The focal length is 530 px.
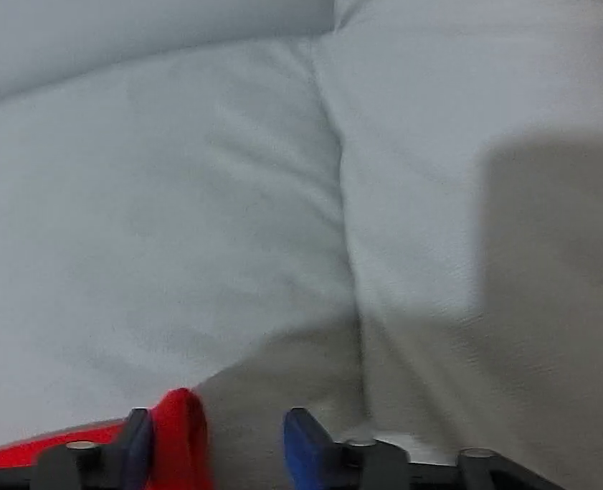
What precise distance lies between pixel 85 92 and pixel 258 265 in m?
0.180

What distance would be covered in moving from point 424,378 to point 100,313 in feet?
0.440

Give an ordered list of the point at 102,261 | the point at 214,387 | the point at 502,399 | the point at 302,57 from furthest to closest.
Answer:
the point at 302,57, the point at 102,261, the point at 214,387, the point at 502,399

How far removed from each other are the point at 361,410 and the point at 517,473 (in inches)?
4.59

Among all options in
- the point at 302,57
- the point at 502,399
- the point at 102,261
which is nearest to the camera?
the point at 502,399

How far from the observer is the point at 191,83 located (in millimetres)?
298

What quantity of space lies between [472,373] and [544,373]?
0.024 meters

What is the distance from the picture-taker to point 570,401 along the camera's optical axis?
0.443 feet

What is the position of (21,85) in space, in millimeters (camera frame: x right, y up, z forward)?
(-195, 119, 333)

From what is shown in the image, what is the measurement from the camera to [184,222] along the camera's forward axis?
0.238 meters

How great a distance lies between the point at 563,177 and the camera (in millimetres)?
162

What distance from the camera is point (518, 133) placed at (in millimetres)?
178

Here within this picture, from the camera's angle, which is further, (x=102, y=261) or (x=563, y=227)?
(x=102, y=261)

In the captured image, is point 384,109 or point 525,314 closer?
point 525,314

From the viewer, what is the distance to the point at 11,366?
199mm

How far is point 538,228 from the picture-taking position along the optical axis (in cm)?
16.1

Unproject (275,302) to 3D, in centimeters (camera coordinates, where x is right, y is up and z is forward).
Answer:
(-1.0, -2.3, 21.6)

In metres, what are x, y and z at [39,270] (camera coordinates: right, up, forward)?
(-0.122, -0.011, 0.228)

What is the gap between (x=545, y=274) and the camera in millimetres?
154

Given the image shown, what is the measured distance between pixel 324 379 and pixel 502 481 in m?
0.121

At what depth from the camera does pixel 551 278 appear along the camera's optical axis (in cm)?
15.2

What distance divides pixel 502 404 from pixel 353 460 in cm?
7.6

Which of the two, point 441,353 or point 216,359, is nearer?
point 441,353
